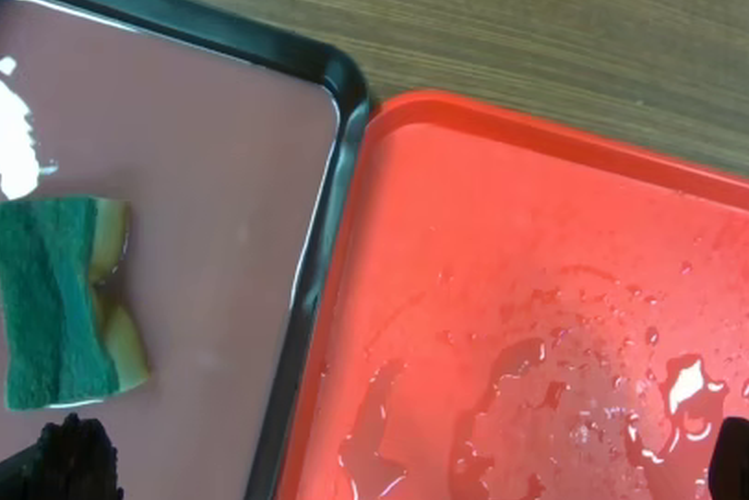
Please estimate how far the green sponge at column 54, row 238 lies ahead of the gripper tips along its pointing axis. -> Approx. 157 mm
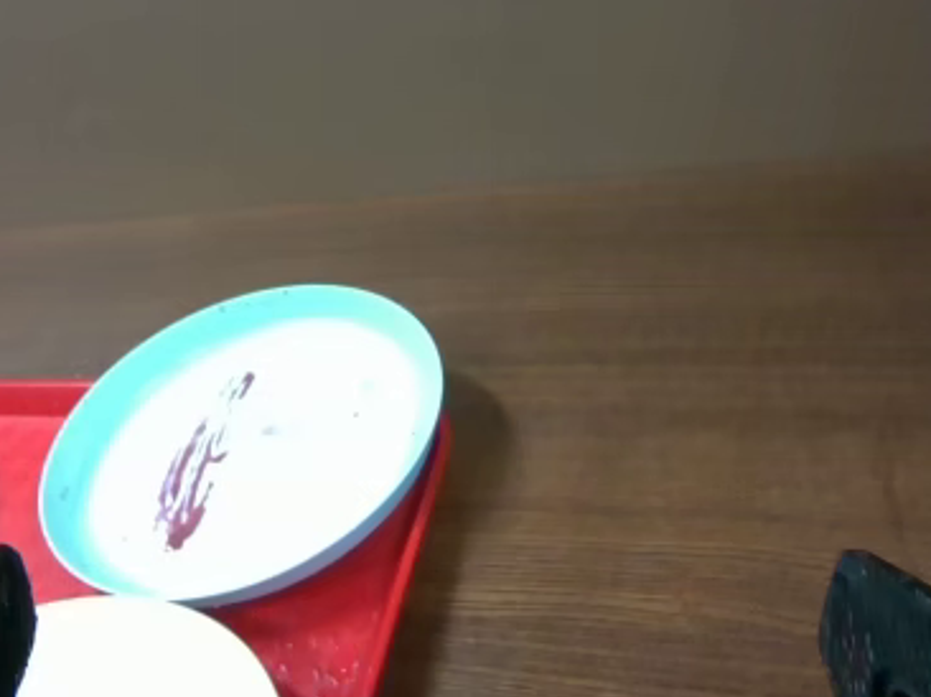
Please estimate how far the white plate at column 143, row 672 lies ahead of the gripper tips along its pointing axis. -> Approx. 127 mm
